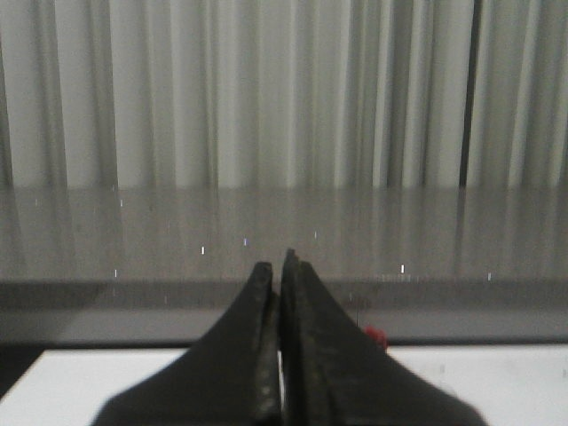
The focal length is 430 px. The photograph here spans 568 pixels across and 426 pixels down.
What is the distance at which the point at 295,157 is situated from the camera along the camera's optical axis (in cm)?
117.6

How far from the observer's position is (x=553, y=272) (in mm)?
589

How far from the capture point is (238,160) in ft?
3.857

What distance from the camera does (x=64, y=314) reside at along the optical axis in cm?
57.9

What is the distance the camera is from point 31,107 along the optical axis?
115.3cm

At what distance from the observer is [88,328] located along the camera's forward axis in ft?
1.916

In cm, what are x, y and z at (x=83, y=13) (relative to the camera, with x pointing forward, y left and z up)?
(111.0, 50.8, 45.4)

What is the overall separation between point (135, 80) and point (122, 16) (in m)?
0.154

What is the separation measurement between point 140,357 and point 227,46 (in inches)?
31.44

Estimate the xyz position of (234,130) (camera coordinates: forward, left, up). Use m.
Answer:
(1.154, 0.133, 0.165)

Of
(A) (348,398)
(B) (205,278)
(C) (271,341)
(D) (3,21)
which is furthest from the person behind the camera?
(D) (3,21)

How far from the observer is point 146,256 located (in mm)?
656

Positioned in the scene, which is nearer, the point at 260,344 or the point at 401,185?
the point at 260,344

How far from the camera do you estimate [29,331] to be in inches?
22.95

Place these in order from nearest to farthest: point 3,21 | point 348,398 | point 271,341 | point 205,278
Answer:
point 348,398
point 271,341
point 205,278
point 3,21

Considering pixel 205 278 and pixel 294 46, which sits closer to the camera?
pixel 205 278

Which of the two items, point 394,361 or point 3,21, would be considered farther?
point 3,21

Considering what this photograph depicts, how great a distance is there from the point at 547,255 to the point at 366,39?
2.328 ft

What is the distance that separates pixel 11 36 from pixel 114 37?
26.1 cm

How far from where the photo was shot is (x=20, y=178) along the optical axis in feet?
3.857

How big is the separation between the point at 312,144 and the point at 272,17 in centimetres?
34.3

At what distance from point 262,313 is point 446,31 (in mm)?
1205

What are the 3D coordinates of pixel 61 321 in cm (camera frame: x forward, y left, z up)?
(58.1, 29.5, -17.0)
